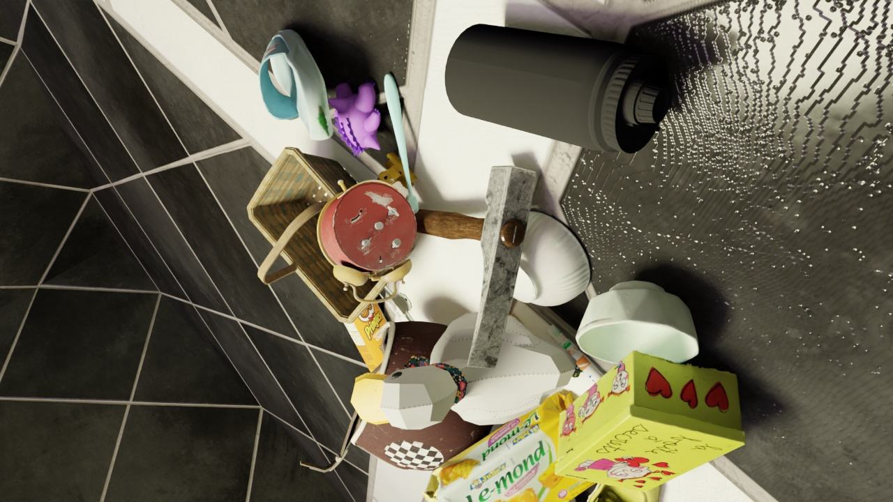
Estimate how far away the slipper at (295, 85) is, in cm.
84.4
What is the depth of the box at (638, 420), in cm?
70.5
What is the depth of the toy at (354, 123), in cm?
84.6
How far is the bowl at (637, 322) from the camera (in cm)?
64.5
